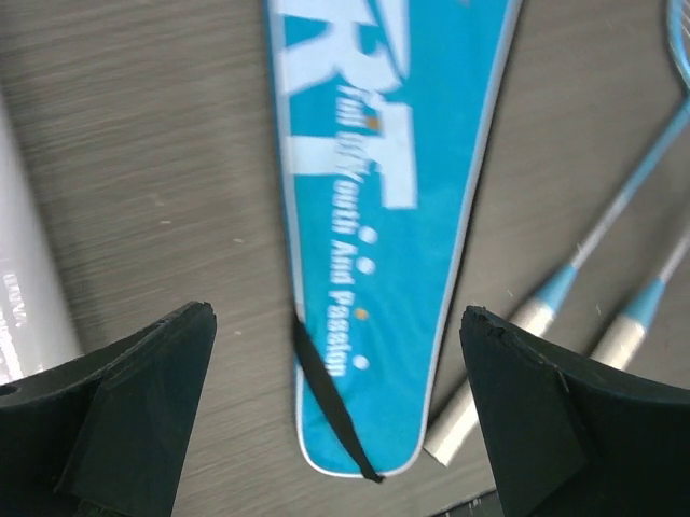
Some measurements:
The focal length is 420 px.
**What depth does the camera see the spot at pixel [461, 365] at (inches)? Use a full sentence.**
The depth at the spot at pixel [461, 365] is 14.8 inches.

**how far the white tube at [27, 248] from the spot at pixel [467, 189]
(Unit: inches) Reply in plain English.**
Straight-line distance, the white tube at [27, 248] to the spot at pixel [467, 189]: 13.2 inches.

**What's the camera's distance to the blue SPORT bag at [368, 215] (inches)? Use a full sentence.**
The photo places the blue SPORT bag at [368, 215] at a depth of 13.0 inches.

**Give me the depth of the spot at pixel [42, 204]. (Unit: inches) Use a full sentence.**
From the viewpoint of this photo, the spot at pixel [42, 204] is 12.0 inches away.

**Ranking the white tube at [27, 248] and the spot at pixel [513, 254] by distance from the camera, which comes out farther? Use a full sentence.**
Looking at the white tube at [27, 248] and the spot at pixel [513, 254], the one further back is the spot at pixel [513, 254].

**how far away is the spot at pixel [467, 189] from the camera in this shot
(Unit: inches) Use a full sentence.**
The spot at pixel [467, 189] sits 13.6 inches from the camera.

